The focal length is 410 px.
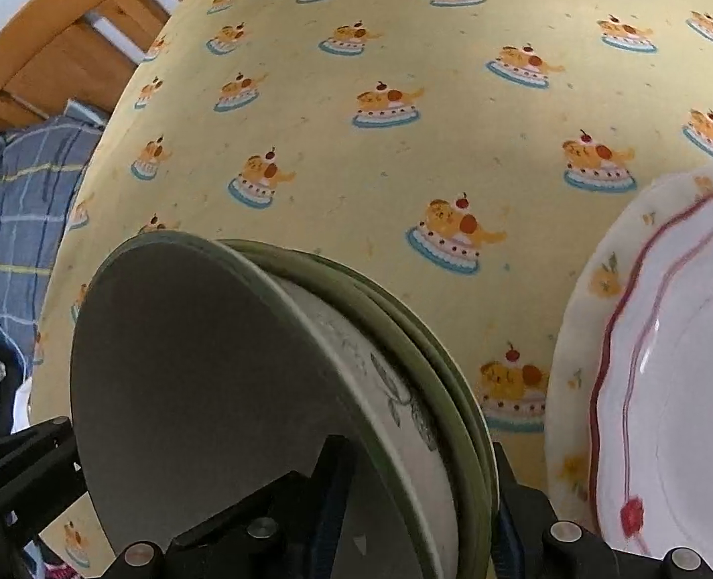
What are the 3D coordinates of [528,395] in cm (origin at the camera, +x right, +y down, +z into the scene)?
(7.0, 4.3, 15.5)

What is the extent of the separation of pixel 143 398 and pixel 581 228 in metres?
0.188

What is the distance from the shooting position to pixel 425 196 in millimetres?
194

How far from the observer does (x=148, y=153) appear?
0.910ft

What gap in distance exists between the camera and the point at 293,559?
66 millimetres

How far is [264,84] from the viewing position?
0.835 feet

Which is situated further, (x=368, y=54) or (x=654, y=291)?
(x=368, y=54)

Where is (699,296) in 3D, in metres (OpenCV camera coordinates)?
(0.121, -0.002, 0.110)

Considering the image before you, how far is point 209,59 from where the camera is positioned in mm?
288

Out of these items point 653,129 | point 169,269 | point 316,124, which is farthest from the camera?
point 316,124

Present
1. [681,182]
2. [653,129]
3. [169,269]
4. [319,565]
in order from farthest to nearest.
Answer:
[653,129], [681,182], [169,269], [319,565]

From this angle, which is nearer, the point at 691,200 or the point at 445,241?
the point at 691,200

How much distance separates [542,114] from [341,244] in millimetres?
124

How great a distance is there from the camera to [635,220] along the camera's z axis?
12.1cm

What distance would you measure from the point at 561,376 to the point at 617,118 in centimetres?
15.1

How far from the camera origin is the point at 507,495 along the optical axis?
0.081 m

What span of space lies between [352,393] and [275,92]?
244mm

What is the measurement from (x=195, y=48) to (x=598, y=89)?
31.6 cm

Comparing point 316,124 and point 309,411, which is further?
point 316,124

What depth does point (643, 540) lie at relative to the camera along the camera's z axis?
8.7cm

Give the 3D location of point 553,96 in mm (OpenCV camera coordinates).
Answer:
(100, -108, 188)

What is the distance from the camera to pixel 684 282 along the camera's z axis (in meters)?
0.106

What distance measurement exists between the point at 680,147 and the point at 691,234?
0.096 meters
